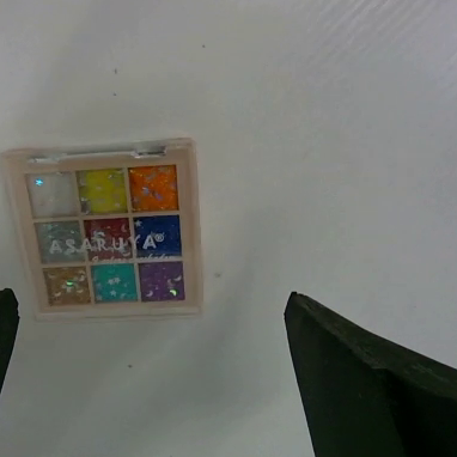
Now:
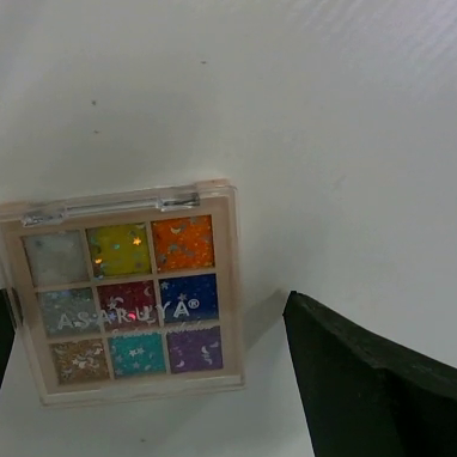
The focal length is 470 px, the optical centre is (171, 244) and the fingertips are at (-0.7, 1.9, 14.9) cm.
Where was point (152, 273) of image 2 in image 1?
[128, 212]
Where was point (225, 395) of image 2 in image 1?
[186, 322]
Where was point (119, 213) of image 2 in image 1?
[102, 159]
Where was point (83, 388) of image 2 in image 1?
[69, 309]
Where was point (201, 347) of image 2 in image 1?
[167, 280]
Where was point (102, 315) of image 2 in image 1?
[85, 243]
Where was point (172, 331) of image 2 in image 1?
[142, 262]
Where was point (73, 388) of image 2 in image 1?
[61, 309]
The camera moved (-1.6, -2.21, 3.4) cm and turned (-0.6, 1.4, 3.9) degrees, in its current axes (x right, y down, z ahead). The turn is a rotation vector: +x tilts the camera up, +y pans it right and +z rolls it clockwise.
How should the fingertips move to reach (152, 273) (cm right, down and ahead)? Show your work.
Match in image 1: (128, 212)
Lens distortion: small
Without the rotation = (128, 212) rotated by (0.6, -1.4, -3.9) degrees = (114, 210)
Disparity in y = 210 - 273 = -63 px
Pixels from centre = 210 - 244 = -34 px
Depth = (focal length * move down - pixels from centre * move ahead) / disparity = (470 * (-2.21) - (-34) * 3.4) / (-63) = (-1038.7 - (-115.6)) / (-63) = -923.1 / (-63) = 14.7 cm
Right of the camera = (x - centre x) * depth / focal length = (152 - 171) * 14.7 / 470 = -0.6 cm
Down from the camera = (y - centre y) * depth / focal length = (273 - 244) * 14.7 / 470 = 0.9 cm
Offset = (right, down, depth) - fingertips = (-0.6, 0.9, 14.7) - (-0.7, 1.9, 14.9) = (0.1, -1.0, -0.2) cm
Would the fingertips close on that exact spot? maybe
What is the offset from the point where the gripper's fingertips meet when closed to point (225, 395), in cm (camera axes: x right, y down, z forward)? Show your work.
Match in image 1: (186, 322)
Lens distortion: small
Without the rotation = (186, 322) rotated by (0.6, -1.4, -3.9) degrees = (180, 316)
Disparity in y = 316 - 395 = -79 px
Pixels from centre = 316 - 244 = 72 px
Depth = (focal length * move down - pixels from centre * move ahead) / disparity = (470 * (-2.21) - 72 * 3.4) / (-79) = (-1038.7 - 244.8) / (-79) = -1283.5 / (-79) = 16.2 cm
Right of the camera = (x - centre x) * depth / focal length = (225 - 171) * 16.2 / 470 = 1.9 cm
Down from the camera = (y - centre y) * depth / focal length = (395 - 244) * 16.2 / 470 = 5.2 cm
Offset = (right, down, depth) - fingertips = (1.9, 5.2, 16.2) - (-0.7, 1.9, 14.9) = (2.6, 3.3, 1.3) cm
Would the fingertips close on that exact spot? no
